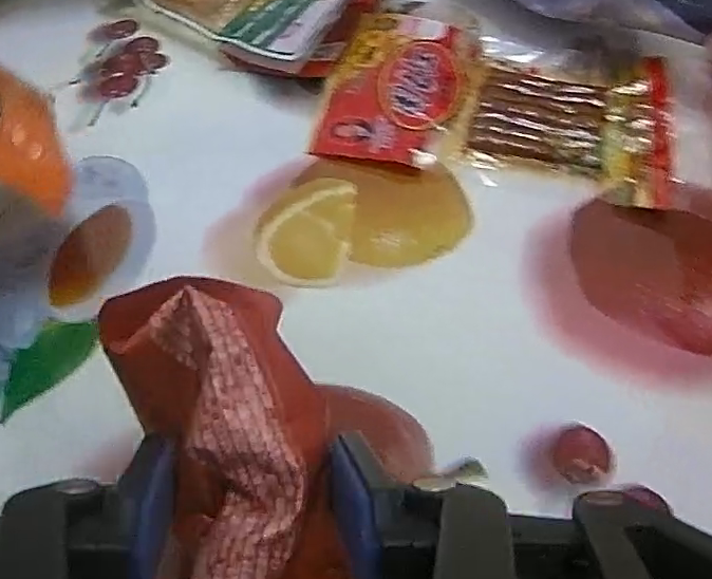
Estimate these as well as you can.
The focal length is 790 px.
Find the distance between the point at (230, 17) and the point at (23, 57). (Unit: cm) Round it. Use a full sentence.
Measured point to point, the point at (230, 17) and the point at (23, 57) are 11 centimeters apart.
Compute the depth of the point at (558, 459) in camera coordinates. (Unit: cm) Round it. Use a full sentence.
The estimated depth of the point at (558, 459) from the camera is 20 centimeters.
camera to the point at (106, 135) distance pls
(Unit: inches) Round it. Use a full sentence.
From where the picture was taken, the point at (106, 135) is about 12 inches away.
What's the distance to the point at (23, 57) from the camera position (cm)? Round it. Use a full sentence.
From the viewpoint of this photo, the point at (23, 57) is 34 centimeters away.
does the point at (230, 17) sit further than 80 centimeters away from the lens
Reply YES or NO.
NO.
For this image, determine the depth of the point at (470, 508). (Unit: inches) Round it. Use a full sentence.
The point at (470, 508) has a depth from the camera of 4 inches.
